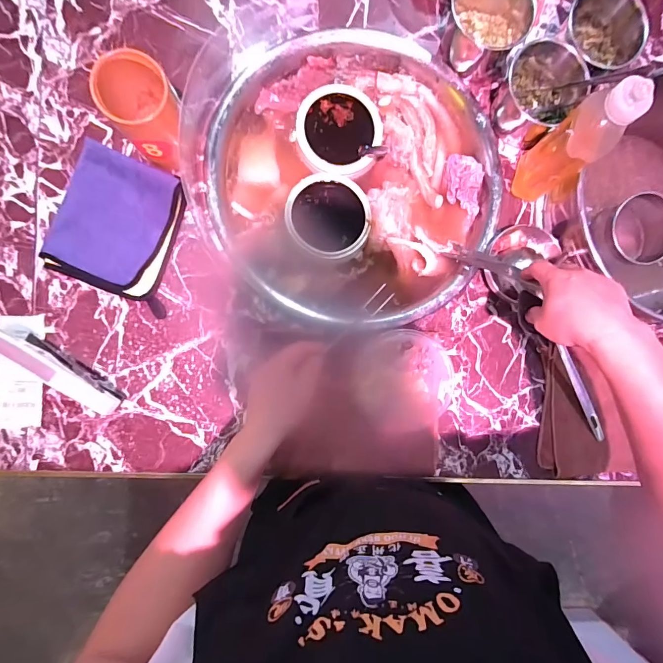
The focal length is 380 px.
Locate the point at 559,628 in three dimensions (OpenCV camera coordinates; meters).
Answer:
(0.148, 0.193, 0.224)

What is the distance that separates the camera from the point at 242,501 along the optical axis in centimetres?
39.7

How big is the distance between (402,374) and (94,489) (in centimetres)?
132.3

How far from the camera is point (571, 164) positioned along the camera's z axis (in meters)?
0.48

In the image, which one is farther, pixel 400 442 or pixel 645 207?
pixel 645 207

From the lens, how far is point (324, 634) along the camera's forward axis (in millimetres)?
238

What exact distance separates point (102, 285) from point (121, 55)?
280mm

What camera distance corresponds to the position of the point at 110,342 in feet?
1.92

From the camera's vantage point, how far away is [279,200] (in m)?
0.61

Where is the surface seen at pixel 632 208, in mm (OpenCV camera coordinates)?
(539, -217, 655)

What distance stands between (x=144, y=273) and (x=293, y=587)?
465mm

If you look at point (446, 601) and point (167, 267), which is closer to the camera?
point (446, 601)

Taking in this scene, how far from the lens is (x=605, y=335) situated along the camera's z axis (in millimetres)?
346

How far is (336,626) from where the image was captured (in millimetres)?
242

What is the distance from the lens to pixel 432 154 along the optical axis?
0.62m

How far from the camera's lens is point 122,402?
57.4cm

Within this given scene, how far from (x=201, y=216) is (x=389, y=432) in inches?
16.59

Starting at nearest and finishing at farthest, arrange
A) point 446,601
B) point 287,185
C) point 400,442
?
point 446,601 → point 400,442 → point 287,185

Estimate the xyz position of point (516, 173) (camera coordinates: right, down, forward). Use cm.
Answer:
(29.7, -24.8, 60.4)

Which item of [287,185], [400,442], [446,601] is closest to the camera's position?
[446,601]

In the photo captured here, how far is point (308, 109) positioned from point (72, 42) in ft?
1.14

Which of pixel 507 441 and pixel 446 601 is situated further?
pixel 507 441

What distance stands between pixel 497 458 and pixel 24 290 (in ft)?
2.45
